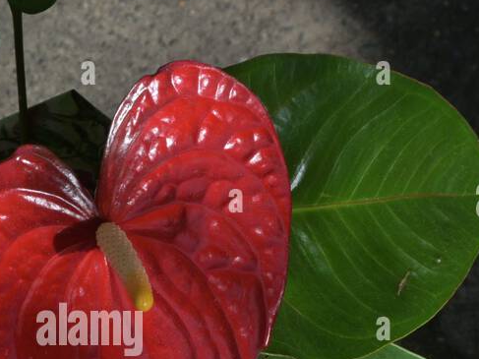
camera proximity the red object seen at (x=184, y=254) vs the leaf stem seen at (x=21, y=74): The red object
